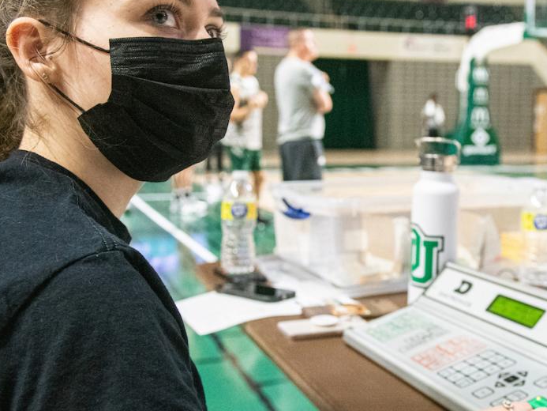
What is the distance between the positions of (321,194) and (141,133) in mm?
1058

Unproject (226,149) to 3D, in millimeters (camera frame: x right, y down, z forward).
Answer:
(-523, -631, 8047)

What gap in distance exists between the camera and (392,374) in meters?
1.05

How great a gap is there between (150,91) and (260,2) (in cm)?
1694

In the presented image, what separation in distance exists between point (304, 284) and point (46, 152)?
1001 mm

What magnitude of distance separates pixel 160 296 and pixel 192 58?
0.34 m

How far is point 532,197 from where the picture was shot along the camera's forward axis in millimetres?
1770

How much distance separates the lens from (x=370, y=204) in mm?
1695

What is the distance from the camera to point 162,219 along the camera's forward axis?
21.3 ft

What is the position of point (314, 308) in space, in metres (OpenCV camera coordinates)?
(0.08, 0.21, 1.43)

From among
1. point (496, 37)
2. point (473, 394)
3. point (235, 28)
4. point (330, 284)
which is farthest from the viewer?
point (235, 28)

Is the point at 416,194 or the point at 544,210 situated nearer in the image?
the point at 416,194

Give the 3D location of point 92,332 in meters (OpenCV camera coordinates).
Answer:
(-0.13, 0.09, 0.54)

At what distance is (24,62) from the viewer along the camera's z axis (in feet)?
2.60

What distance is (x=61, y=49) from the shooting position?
0.80 m

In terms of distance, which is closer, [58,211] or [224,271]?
[58,211]

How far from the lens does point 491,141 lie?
33.5 ft

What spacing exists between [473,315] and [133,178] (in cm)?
56

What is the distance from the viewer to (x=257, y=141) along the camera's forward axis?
18.9 ft

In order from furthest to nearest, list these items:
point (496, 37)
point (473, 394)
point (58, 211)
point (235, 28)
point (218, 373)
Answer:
point (235, 28) > point (496, 37) > point (218, 373) > point (473, 394) > point (58, 211)

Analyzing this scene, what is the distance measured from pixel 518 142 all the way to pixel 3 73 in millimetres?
19301

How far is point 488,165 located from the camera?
1042cm

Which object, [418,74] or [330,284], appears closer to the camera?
[330,284]
